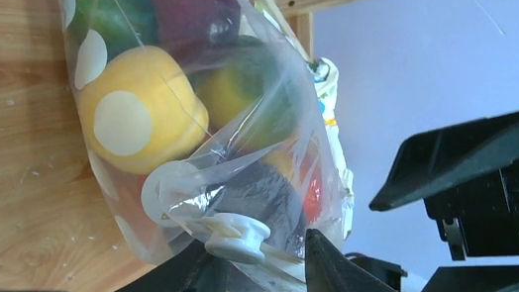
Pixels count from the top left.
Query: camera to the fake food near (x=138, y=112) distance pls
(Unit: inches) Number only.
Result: 6.9
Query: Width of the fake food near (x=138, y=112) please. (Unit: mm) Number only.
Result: 55
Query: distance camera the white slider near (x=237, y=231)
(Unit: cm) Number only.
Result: 12.9
